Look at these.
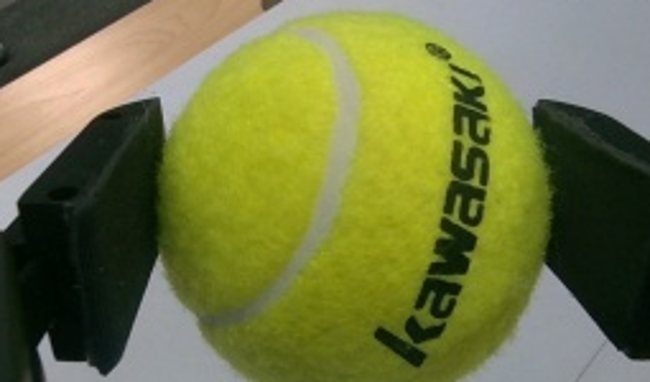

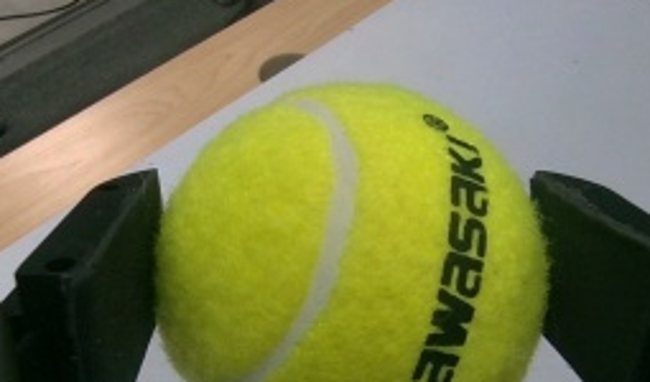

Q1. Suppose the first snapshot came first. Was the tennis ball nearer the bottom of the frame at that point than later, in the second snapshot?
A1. No.

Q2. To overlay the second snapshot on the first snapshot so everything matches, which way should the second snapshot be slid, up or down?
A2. Up.

